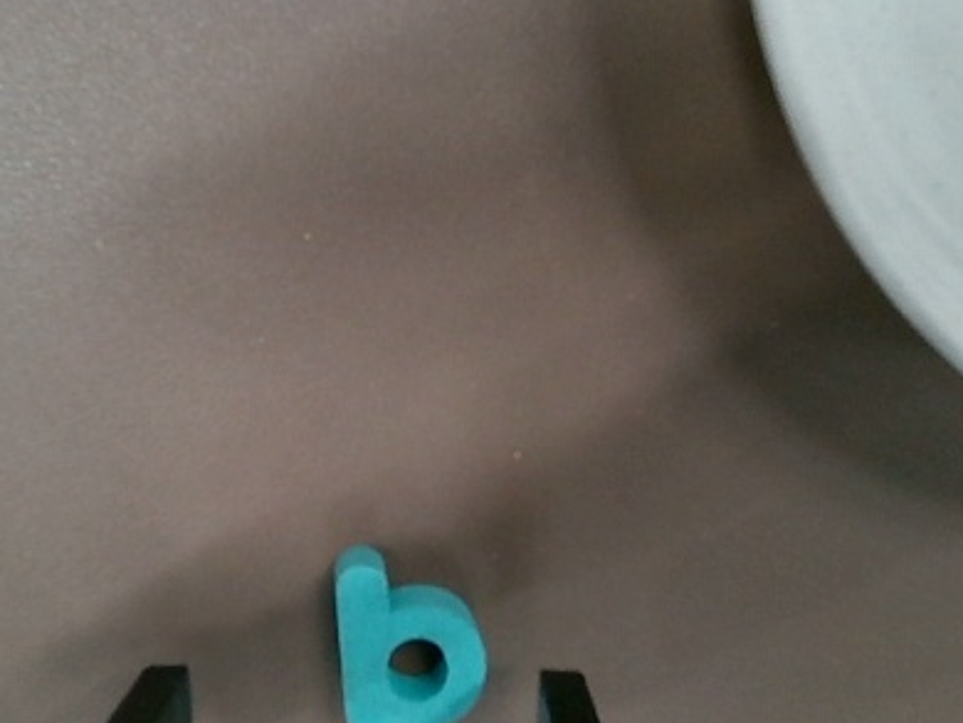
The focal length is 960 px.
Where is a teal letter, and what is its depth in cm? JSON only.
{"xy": [381, 615], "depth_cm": 15.9}
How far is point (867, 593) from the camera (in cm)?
17.3
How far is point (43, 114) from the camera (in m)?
0.14
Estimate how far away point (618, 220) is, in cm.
15.3
